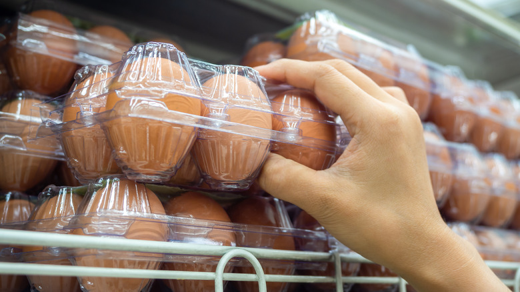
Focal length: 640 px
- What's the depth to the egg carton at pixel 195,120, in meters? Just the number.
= 0.315
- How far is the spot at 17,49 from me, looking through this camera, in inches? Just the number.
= 14.5
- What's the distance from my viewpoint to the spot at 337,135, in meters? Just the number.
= 0.376
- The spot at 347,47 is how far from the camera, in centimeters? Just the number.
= 44.3
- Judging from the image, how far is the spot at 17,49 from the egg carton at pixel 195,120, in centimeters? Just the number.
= 12.8
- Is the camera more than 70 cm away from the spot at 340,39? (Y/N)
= N
